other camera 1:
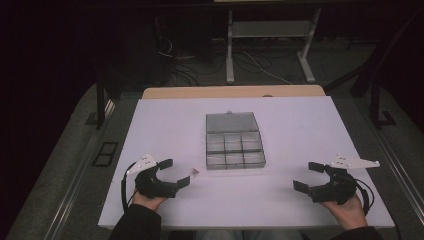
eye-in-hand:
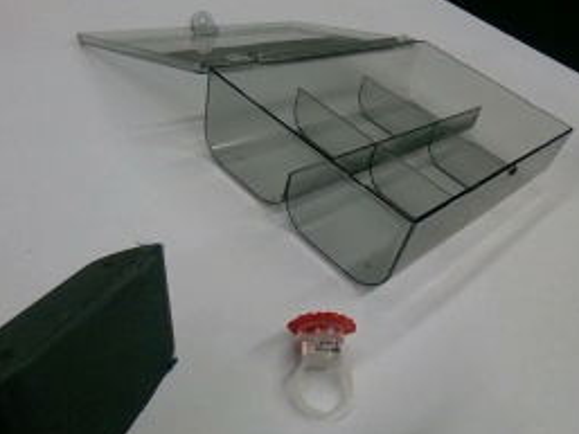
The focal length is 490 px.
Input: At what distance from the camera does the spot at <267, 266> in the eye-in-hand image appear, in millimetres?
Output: It's roughly 209 mm from the lens.
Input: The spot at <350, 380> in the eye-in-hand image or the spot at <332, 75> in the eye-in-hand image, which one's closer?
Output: That would be the spot at <350, 380> in the eye-in-hand image.
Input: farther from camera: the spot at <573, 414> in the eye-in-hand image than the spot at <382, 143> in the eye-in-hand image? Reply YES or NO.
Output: NO
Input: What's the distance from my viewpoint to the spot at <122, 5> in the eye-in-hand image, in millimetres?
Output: The camera is 378 mm from the spot at <122, 5> in the eye-in-hand image.
